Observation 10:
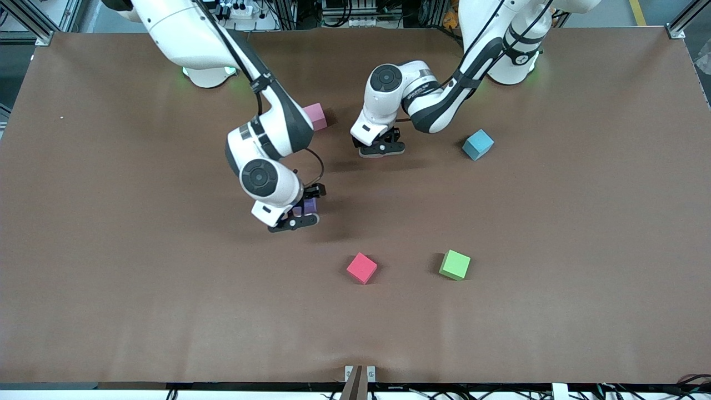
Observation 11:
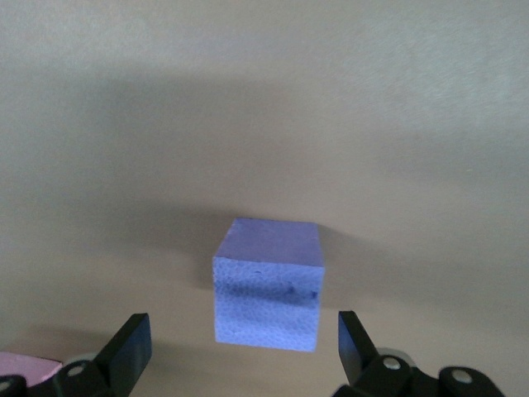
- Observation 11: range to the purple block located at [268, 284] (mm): 171
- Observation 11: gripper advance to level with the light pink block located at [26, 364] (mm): 117
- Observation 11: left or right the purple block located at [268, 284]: right
